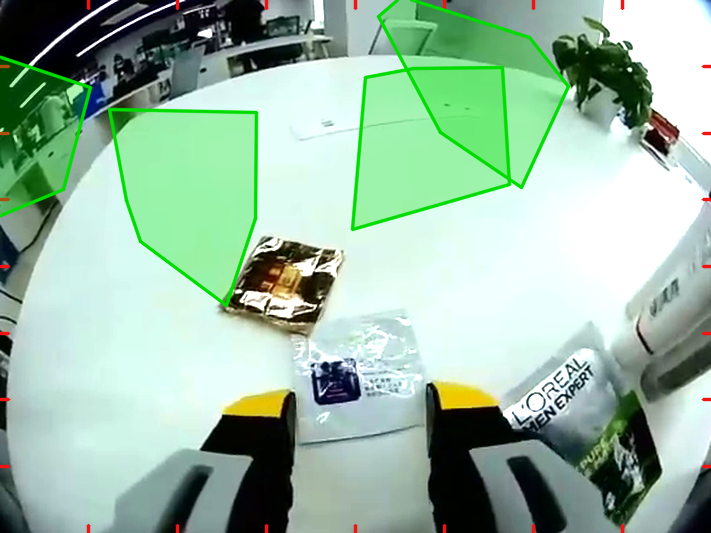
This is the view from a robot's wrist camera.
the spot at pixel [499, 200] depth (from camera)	215 millimetres
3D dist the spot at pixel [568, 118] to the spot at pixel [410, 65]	447 millimetres
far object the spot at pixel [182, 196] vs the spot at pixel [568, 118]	the spot at pixel [568, 118]
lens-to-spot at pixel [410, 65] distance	603 millimetres
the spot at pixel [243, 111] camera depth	381 millimetres
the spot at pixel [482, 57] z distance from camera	1939 millimetres
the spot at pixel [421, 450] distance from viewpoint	106 millimetres
